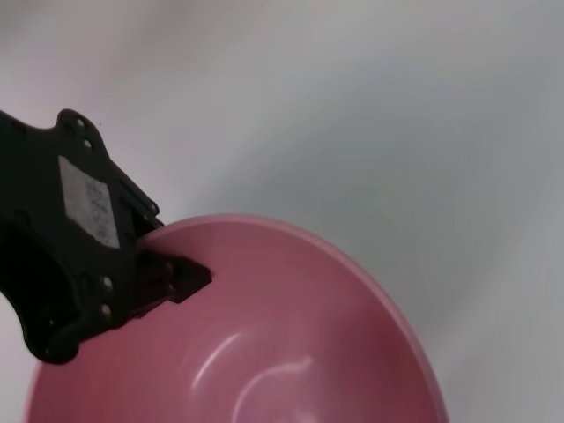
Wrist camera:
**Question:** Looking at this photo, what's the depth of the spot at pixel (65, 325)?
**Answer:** roughly 81mm

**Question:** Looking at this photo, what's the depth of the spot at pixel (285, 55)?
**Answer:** roughly 172mm

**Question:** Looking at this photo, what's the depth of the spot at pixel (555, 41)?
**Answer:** roughly 152mm

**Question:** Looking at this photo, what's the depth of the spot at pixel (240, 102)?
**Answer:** roughly 173mm

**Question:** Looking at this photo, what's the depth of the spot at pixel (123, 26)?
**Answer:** roughly 187mm

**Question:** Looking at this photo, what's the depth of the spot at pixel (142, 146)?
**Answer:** roughly 177mm

